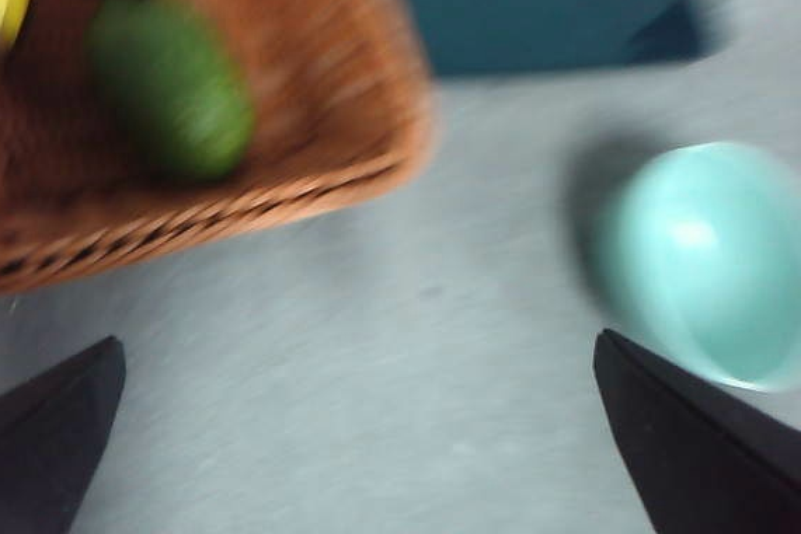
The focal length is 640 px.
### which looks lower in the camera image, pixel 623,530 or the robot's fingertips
Pixel 623,530

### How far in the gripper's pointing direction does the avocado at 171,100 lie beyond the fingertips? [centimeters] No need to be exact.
Approx. 12 cm

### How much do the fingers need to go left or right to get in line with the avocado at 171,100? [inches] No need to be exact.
Left: 3 in

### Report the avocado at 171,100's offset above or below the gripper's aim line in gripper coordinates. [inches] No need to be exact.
Up: 1 in

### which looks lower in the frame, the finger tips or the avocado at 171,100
The finger tips

